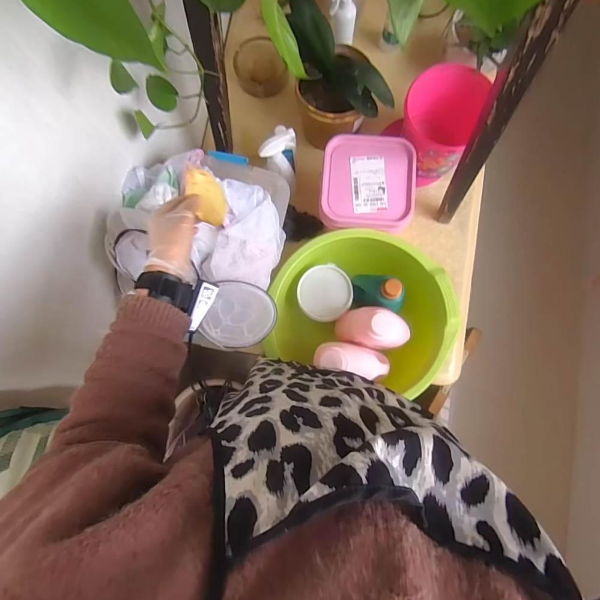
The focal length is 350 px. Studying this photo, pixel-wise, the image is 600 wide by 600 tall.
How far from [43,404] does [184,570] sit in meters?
0.492

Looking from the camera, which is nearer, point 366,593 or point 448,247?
point 366,593

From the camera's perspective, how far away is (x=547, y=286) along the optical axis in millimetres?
1673

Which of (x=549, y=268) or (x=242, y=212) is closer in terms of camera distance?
(x=242, y=212)

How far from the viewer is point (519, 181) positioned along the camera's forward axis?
1770 mm

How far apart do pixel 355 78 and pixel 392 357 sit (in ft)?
2.111

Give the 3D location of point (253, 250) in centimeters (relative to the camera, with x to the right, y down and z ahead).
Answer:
(-8.6, -9.2, 66.1)

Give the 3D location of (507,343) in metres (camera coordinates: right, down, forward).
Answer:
(1.066, 0.221, 1.801)

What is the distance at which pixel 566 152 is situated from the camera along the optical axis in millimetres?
1551

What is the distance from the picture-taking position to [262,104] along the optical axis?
3.454ft

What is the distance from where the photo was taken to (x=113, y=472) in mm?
225

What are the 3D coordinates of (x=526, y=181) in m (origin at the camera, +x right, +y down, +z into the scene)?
(1.126, -0.592, 1.742)

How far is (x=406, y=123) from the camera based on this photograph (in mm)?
861

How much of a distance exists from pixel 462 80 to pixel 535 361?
1.328m

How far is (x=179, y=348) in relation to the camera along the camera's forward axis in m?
0.416

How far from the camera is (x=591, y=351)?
4.240 ft

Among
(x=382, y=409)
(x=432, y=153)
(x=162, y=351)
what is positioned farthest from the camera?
(x=432, y=153)

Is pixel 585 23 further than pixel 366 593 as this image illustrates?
Yes

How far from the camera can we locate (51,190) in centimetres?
53.1

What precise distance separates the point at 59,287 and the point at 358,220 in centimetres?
58.5

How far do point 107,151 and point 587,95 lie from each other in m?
1.777

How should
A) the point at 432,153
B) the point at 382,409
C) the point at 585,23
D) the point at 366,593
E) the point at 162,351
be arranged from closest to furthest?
the point at 366,593, the point at 382,409, the point at 162,351, the point at 432,153, the point at 585,23

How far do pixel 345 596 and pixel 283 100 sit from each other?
1.158m
